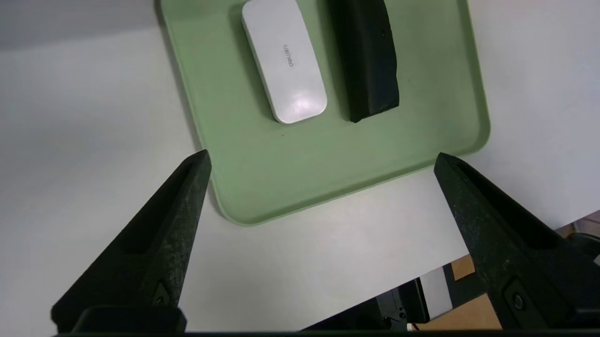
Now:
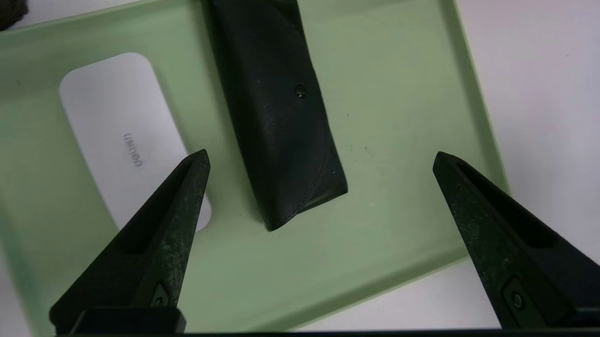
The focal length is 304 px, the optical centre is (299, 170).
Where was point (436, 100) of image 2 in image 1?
[449, 56]
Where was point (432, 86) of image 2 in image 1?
[447, 47]
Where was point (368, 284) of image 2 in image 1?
[405, 168]
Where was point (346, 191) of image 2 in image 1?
[397, 105]
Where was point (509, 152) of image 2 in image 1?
[487, 96]
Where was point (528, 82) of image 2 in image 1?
[500, 53]
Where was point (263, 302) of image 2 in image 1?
[343, 172]
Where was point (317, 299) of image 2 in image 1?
[375, 174]
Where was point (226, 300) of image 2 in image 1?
[322, 168]
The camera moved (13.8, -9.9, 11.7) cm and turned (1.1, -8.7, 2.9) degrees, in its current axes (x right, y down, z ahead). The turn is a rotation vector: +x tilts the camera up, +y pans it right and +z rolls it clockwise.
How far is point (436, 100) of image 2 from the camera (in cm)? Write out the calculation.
Same point in image 1: (449, 56)
Lens distortion: small
Without the rotation = (449, 56) rotated by (-1.1, 8.7, -2.9) degrees = (503, 43)
Parallax in x = 503 - 436 = 67 px
Pixels from centre = 503 - 299 = 204 px
Depth = (focal length · move right - pixels from centre · move ahead) / parallax = (304 · 13.8 - 204 · 11.7) / 67 = (4195.2 - 2386.8) / 67 = 1808.4 / 67 = 27.0 cm
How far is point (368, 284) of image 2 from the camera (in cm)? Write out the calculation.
Same point in image 1: (405, 168)
Lens distortion: small
Without the rotation = (405, 168) rotated by (-1.1, 8.7, -2.9) degrees = (460, 167)
Parallax in y = 167 - 284 = -117 px
Pixels from centre = 167 - 170 = -3 px
Depth = (focal length · move down - pixels from centre · move ahead) / parallax = (304 · (-9.9) - (-3) · 11.7) / (-117) = (-3009.6 - (-35.1)) / (-117) = -2974.5 / (-117) = 25.4 cm
